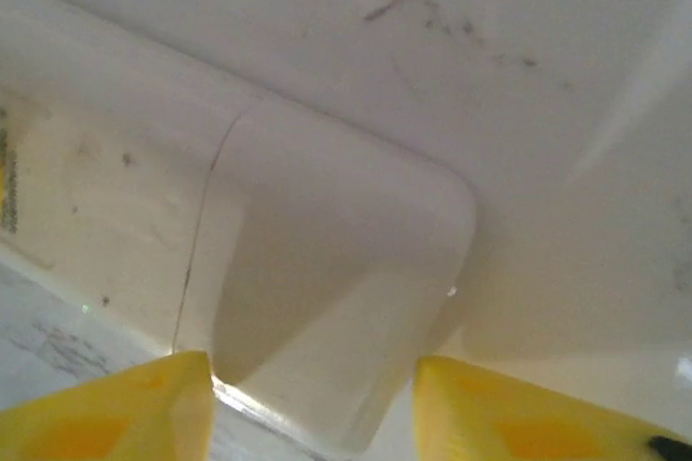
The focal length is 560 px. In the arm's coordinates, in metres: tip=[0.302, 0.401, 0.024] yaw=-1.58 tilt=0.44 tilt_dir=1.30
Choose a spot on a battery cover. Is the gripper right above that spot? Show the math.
Battery cover: pixel (324, 231)
Spot straight below the gripper: (313, 381)
Error right in the picture: about 0.003 m
Error up in the picture: about 0.029 m
Picture right, in the arm's axes = (cos(yaw), sin(yaw)) = (cos(-1.58), sin(-1.58)) = (-0.009, -1.000)
Picture up, in the arm's axes = (-sin(yaw), cos(yaw)) = (1.000, -0.009)
Move = error right * picture right + error up * picture up = 0.003 * (-0.009, -1.000) + 0.029 * (1.000, -0.009) = (0.029, -0.003) m
Goal = tip + move = (0.302, 0.401) + (0.029, -0.003) = (0.331, 0.398) m
Length of the move = sqrt(0.029^2 + (-0.003)^2) = 0.029 m
Lined up (within 0.02 m)? 0.029 >= 0.02, so no
